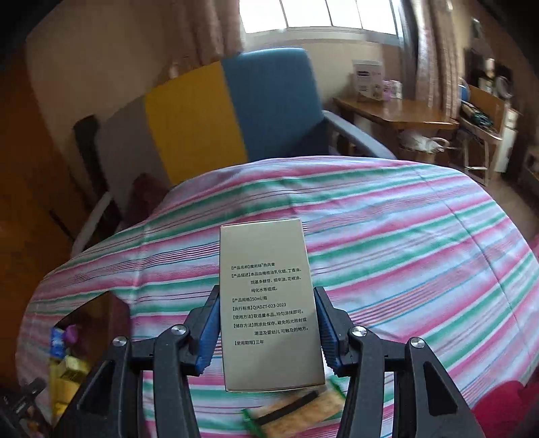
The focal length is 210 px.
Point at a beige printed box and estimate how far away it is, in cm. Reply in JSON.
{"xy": [270, 303], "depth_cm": 9.9}
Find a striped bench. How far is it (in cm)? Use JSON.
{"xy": [404, 236], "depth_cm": 30.5}
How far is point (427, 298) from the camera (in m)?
0.23
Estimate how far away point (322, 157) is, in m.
0.45
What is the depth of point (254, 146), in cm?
83.0
